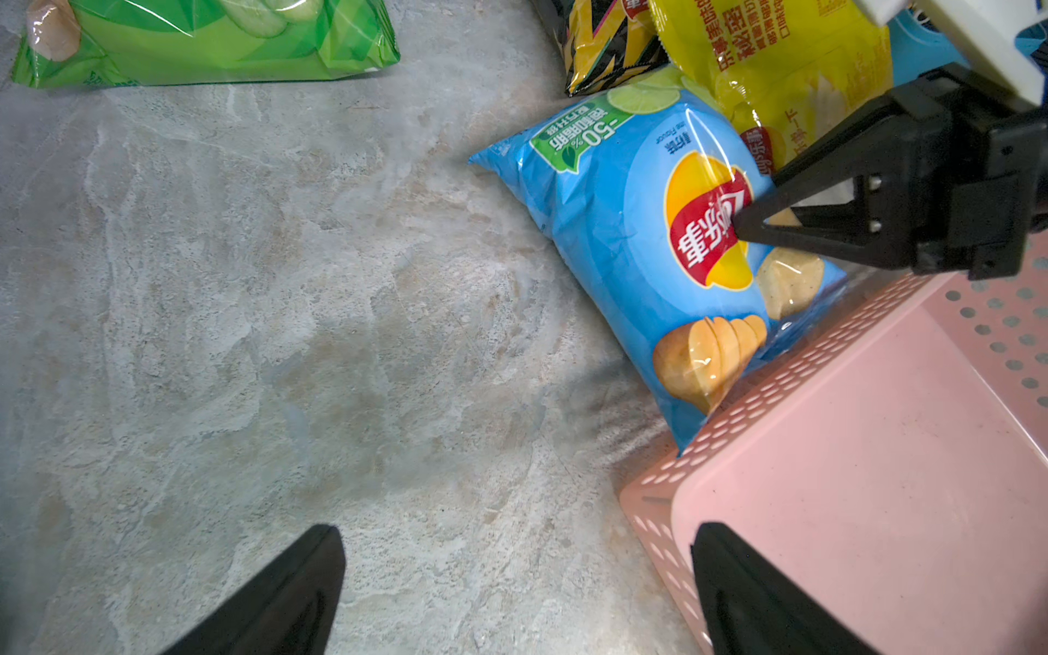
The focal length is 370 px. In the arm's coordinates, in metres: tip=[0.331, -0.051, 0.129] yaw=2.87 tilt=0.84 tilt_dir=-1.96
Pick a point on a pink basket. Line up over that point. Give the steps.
Pink basket: at (871, 467)
Spot straight below the gripper: (490, 511)
Offset right in the picture ≈ 0.261 m
Offset up in the picture ≈ 0.023 m
Picture right, in the arm's axes = (cos(yaw), sin(yaw)) = (cos(2.87), sin(2.87)) = (-0.963, 0.268)
Picture up, in the arm's axes = (-sin(yaw), cos(yaw)) = (-0.268, -0.963)
Move = offset right · picture right + offset up · picture up = 0.261 · (-0.963, 0.268) + 0.023 · (-0.268, -0.963) = (-0.258, 0.048) m
Target = tip + move = (0.331, -0.051) + (-0.258, 0.048) = (0.073, -0.003) m
Length of the move = √((-0.258)² + 0.048²) = 0.262 m
Lined up to begin with (within 0.02 m)? 0.262 ≥ 0.02, so no
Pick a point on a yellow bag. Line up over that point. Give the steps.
Yellow bag: at (787, 62)
Spot straight below the gripper: (490, 511)
Offset right in the picture ≈ 0.197 m
Offset up in the picture ≈ 0.272 m
Picture right, in the arm's axes = (cos(yaw), sin(yaw)) = (cos(2.87), sin(2.87)) = (-0.963, 0.268)
Picture up, in the arm's axes = (-sin(yaw), cos(yaw)) = (-0.268, -0.963)
Move = offset right · picture right + offset up · picture up = 0.197 · (-0.963, 0.268) + 0.272 · (-0.268, -0.963) = (-0.263, -0.209) m
Target = tip + move = (0.331, -0.051) + (-0.263, -0.209) = (0.068, -0.260) m
Length of the move = √((-0.263)² + (-0.209)²) = 0.336 m
Lined up to begin with (within 0.02 m)? 0.336 ≥ 0.02, so no
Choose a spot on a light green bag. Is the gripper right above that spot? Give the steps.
Light green bag: at (89, 42)
Spot straight below the gripper: (490, 511)
Offset right in the picture ≈ -0.240 m
Offset up in the picture ≈ 0.235 m
Picture right, in the arm's axes = (cos(yaw), sin(yaw)) = (cos(2.87), sin(2.87)) = (-0.963, 0.268)
Picture up, in the arm's axes = (-sin(yaw), cos(yaw)) = (-0.268, -0.963)
Move = offset right · picture right + offset up · picture up = -0.240 · (-0.963, 0.268) + 0.235 · (-0.268, -0.963) = (0.168, -0.291) m
Target = tip + move = (0.331, -0.051) + (0.168, -0.291) = (0.499, -0.342) m
Length of the move = √(0.168² + (-0.291)²) = 0.336 m
Lined up (within 0.02 m)? 0.336 ≥ 0.02, so no
